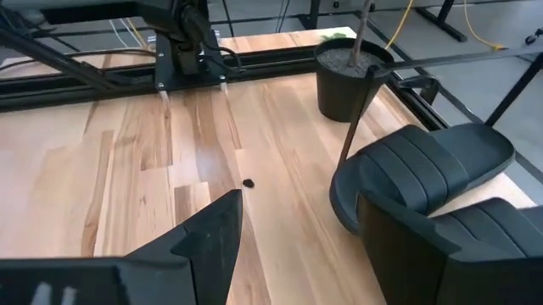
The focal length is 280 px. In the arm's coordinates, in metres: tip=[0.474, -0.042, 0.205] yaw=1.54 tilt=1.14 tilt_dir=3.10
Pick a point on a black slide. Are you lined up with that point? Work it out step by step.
Black slide: pixel (419, 166)
Going straight down, the gripper lands: below the image
Error right in the image ≈ 0.127 m
Error up in the image ≈ 0.112 m
Image right, in the arm's axes = (cos(yaw), sin(yaw)) = (cos(1.54), sin(1.54)) = (0.031, 1.000)
Image up, in the arm's axes = (-sin(yaw), cos(yaw)) = (-1.000, 0.031)
Move = error right × image right + error up × image up = 0.127 × (0.031, 1.000) + 0.112 × (-1.000, 0.031) = (-0.108, 0.130) m
New position = tip + move = (0.474, -0.042) + (-0.108, 0.130) = (0.366, 0.088) m
Length of the move = √((-0.108)² + 0.130²) = 0.169 m
Lined up (within 0.02 m)? 0.169 ≥ 0.02, so no
